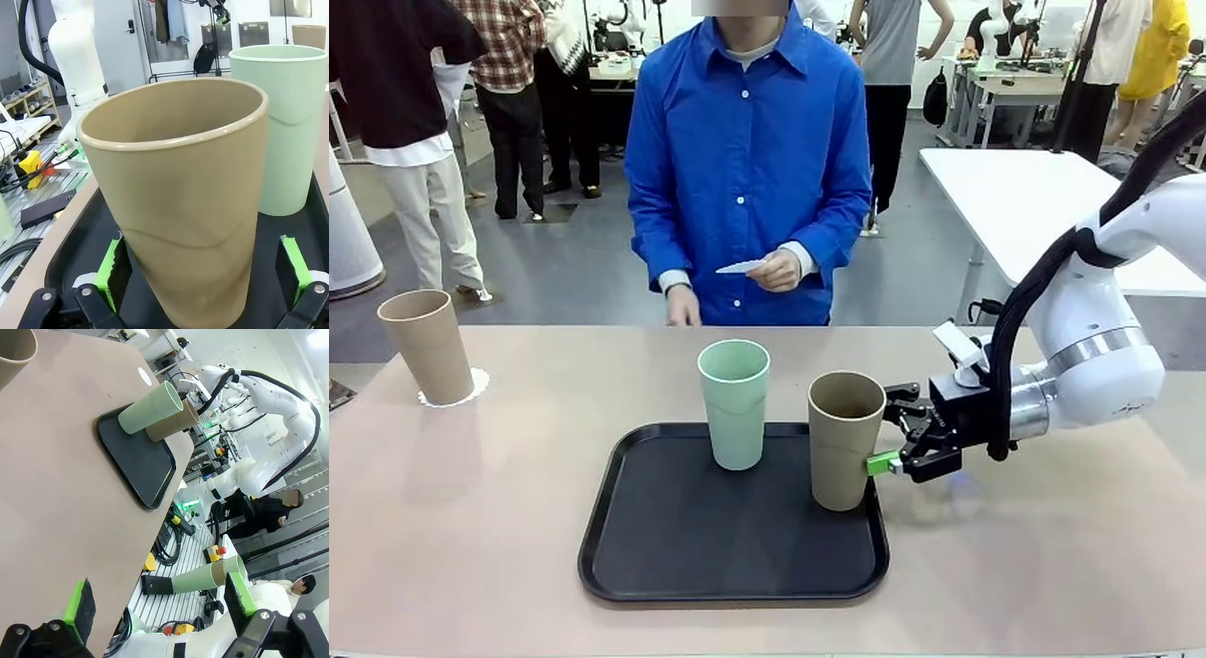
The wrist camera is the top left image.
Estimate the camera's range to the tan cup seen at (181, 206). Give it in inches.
Roughly 3.9 inches

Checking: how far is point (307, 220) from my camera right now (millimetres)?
Roughly 244 millimetres

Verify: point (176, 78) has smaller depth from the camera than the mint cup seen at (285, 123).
No

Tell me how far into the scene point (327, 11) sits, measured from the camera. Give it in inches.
Roughly 115.4 inches

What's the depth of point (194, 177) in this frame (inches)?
Roughly 3.6 inches

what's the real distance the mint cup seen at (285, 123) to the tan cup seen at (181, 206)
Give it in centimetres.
Roughly 14.3 centimetres

